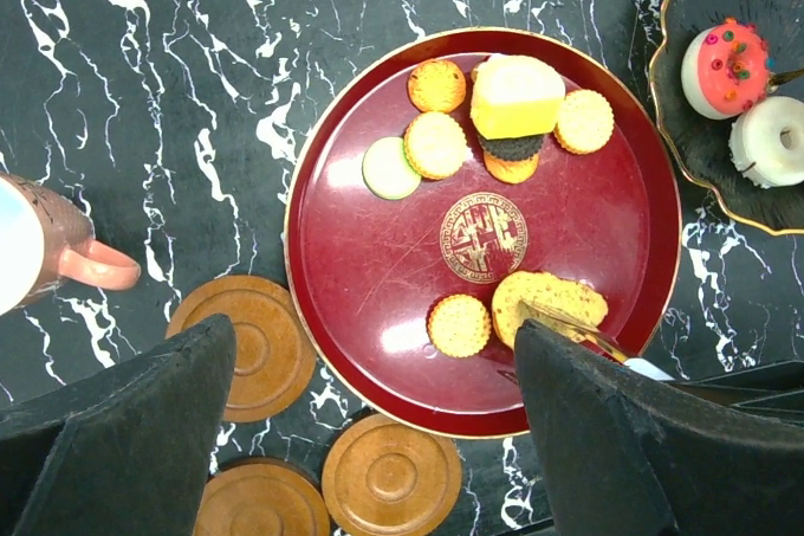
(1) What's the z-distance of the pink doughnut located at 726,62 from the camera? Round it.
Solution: 37 cm.
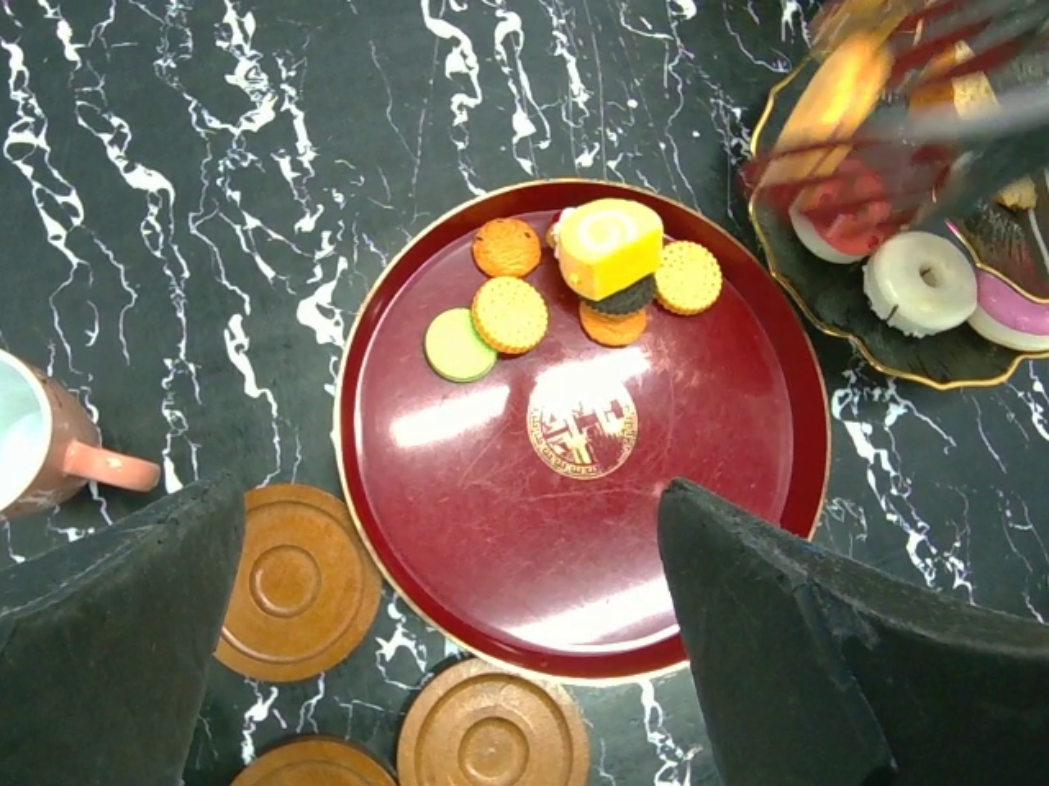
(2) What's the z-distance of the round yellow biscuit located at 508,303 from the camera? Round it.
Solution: 43 cm.
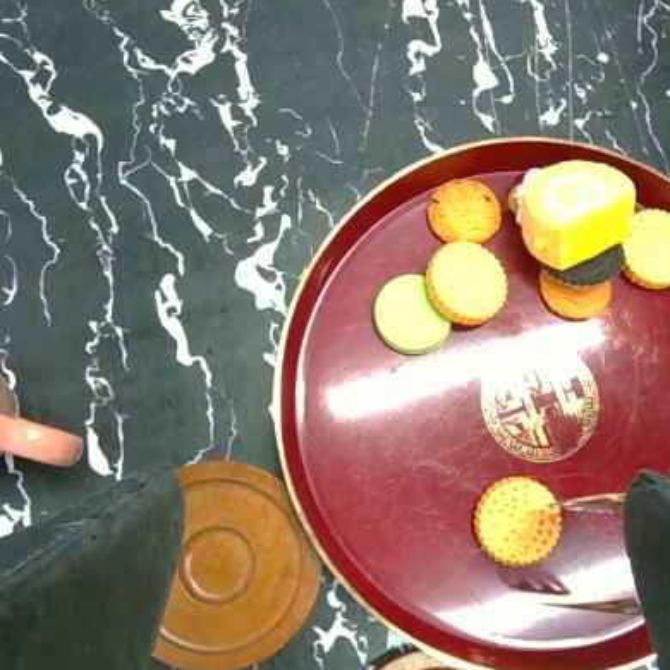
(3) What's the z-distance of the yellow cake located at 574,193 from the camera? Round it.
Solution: 40 cm.
